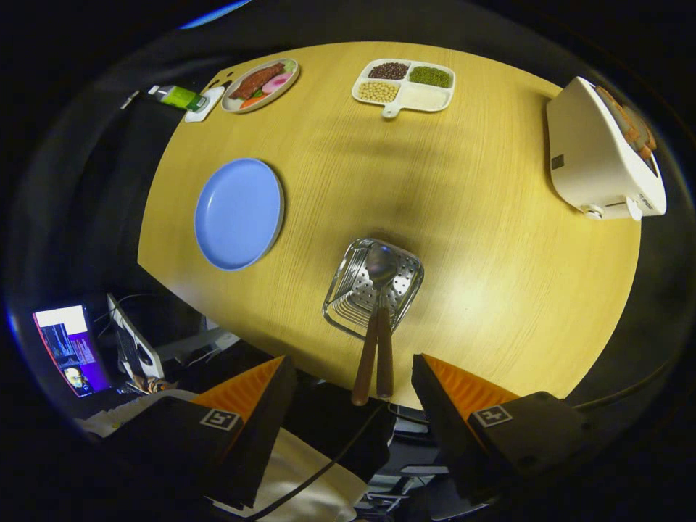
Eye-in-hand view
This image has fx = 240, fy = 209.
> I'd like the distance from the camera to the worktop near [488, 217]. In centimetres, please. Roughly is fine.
26 centimetres
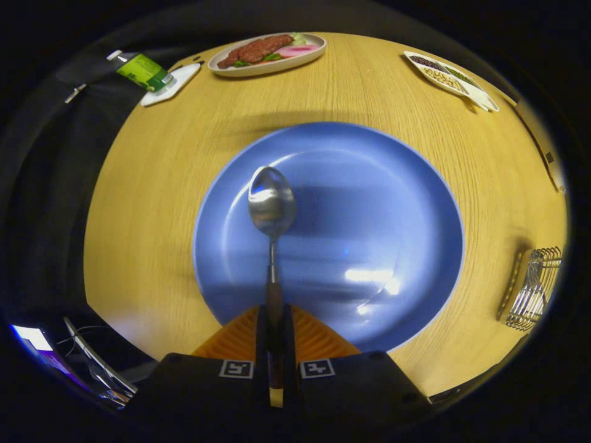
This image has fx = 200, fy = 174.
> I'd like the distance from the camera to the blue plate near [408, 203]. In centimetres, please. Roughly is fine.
14 centimetres
